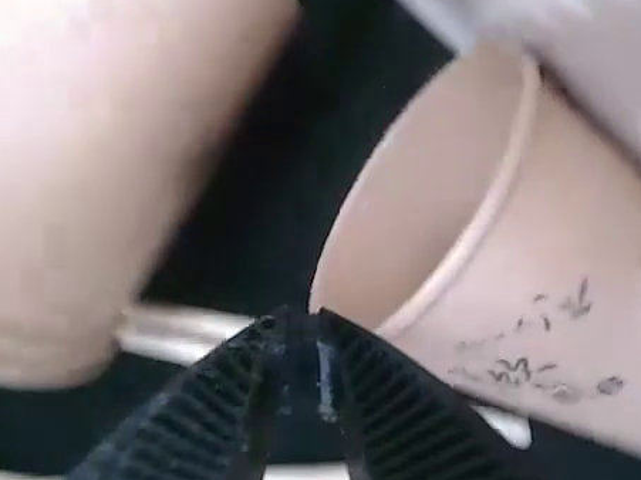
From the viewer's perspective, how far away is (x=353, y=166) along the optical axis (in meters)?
0.17

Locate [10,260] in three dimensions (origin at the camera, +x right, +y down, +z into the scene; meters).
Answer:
(-0.054, 0.004, 0.115)

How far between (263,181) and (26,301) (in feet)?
0.22

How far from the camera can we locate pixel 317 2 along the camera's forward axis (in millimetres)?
156

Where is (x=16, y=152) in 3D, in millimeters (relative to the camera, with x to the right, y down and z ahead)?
(-51, -15, 113)

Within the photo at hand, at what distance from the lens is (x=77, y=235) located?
122 millimetres

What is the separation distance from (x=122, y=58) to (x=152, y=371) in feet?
0.31

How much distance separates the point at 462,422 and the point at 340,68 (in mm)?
96

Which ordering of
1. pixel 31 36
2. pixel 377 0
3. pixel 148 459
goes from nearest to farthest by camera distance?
1. pixel 148 459
2. pixel 31 36
3. pixel 377 0

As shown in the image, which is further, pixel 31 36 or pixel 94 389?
pixel 94 389

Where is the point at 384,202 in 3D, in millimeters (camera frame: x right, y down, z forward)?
(17, -10, 169)

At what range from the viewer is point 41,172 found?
11.5 cm

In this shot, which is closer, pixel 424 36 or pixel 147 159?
pixel 147 159

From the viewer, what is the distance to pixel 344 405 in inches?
4.22

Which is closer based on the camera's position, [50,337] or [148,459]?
[148,459]

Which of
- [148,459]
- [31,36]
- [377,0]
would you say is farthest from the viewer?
[377,0]

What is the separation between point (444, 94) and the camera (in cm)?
15.9

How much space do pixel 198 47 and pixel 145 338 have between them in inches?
3.46

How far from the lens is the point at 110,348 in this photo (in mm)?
142

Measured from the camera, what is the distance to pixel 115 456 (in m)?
0.09

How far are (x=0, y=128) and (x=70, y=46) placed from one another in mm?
18

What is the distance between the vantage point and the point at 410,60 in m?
0.16

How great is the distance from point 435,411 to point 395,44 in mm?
96
